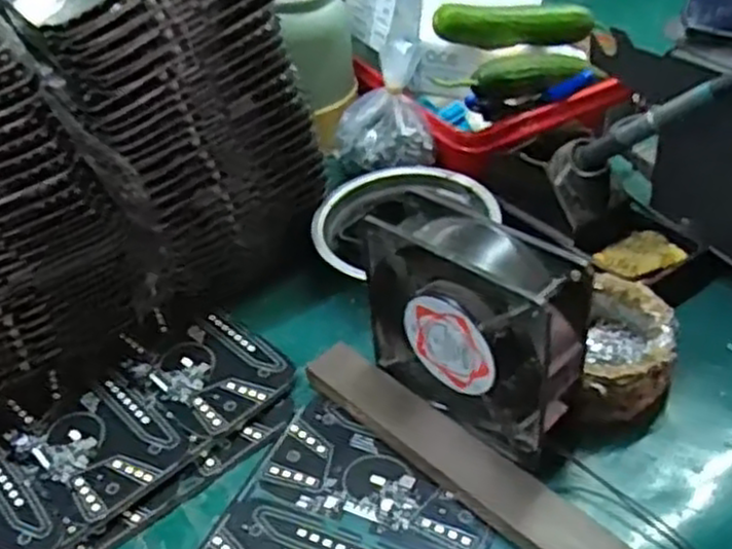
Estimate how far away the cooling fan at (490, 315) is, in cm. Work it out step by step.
Endpoints: (367, 215), (550, 473)
Physical size: about 17.3 cm
Apparent size = sqrt((550 - 367)^2 + (473 - 215)^2) = 316 px
Focal length: about 780 px
Distance = focal length * physical size / apparent size = 780 * 17.3 / 316 = 42.7 cm
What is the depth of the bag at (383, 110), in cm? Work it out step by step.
Endpoints: (389, 41), (388, 168)
Physical size: about 9.9 cm
Apparent size = sqrt((389 - 388)^2 + (168 - 41)^2) = 127 px
Distance = focal length * physical size / apparent size = 780 * 9.9 / 127 = 60.8 cm
